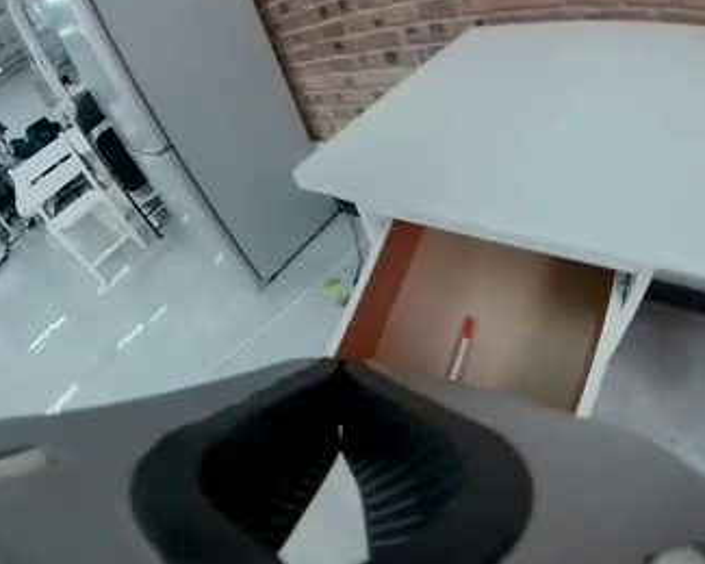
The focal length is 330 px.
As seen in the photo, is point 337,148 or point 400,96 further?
point 400,96

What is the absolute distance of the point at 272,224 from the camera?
124.5 centimetres

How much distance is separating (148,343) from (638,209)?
1642 millimetres

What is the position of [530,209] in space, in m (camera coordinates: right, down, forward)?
(0.140, -0.051, 0.234)

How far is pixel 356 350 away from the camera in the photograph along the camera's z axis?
46.6 centimetres

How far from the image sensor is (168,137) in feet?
2.690

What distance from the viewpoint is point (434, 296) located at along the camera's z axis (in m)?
0.486

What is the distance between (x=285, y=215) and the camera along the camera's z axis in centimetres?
128.2

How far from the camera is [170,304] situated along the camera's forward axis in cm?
146.8

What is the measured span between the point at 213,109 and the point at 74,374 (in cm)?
146.5

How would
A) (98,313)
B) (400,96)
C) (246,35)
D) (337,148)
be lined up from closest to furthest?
(337,148) < (400,96) < (246,35) < (98,313)

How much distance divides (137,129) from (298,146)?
0.610 m

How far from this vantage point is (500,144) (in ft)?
0.942

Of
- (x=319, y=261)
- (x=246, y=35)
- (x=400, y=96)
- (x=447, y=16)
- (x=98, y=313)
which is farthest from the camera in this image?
(x=98, y=313)

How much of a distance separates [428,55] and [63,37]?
122.8 cm

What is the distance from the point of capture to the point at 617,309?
0.918ft

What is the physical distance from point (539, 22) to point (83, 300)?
2497mm

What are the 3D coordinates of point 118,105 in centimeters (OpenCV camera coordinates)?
(-72.7, -50.1, 75.8)

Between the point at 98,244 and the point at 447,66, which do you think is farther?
the point at 98,244

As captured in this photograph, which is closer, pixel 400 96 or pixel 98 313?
pixel 400 96

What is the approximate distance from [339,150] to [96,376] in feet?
5.335

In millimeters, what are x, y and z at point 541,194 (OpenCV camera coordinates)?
(155, -65, 239)

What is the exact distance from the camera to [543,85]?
33.3cm
